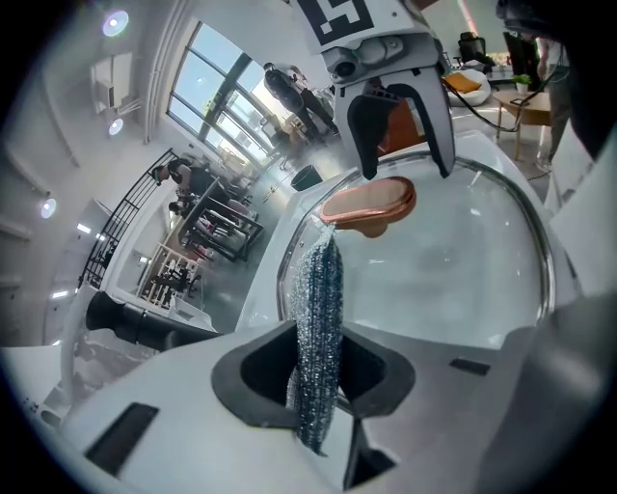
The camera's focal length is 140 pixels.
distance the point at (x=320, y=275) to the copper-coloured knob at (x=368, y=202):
5.5cm
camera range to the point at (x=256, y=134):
329.2cm
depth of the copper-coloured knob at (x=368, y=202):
8.6cm
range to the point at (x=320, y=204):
25.1cm
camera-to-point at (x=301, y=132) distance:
275.9cm
